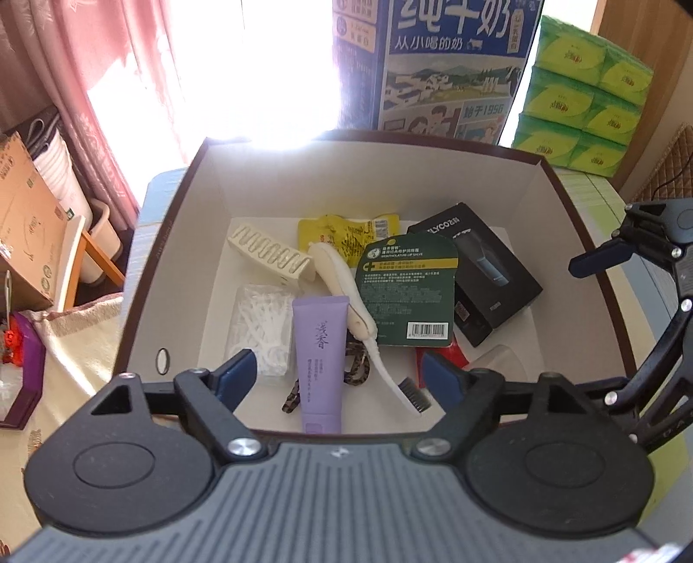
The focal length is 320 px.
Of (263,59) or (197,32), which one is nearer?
(197,32)

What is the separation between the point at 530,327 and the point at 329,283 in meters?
0.213

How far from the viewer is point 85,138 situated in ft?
2.872

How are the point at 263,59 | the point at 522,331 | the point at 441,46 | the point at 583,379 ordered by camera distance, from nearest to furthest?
the point at 583,379
the point at 441,46
the point at 522,331
the point at 263,59

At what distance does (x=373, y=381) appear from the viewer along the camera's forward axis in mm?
264

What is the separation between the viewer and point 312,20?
108.6 cm

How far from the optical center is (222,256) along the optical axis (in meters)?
0.329

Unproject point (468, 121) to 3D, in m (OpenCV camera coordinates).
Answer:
(0.154, -0.184, 0.331)

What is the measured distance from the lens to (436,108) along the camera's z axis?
29.4cm

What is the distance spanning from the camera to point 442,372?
0.383 feet

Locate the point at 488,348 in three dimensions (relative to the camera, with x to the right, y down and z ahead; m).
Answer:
(0.142, 0.070, 0.280)

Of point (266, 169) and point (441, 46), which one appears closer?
point (441, 46)

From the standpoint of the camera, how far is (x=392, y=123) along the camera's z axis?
289mm

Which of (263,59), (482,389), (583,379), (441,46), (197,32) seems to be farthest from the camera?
(263,59)

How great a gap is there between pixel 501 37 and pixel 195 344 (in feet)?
1.420

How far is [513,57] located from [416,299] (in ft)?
0.993

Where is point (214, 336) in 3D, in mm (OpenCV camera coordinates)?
(-116, 56, 281)

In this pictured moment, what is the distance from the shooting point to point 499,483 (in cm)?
4.5

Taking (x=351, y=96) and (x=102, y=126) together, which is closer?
(x=351, y=96)

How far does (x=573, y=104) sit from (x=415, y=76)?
1.036 ft

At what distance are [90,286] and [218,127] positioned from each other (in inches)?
35.26

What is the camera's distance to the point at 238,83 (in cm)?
115.6

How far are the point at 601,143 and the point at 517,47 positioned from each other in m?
0.288
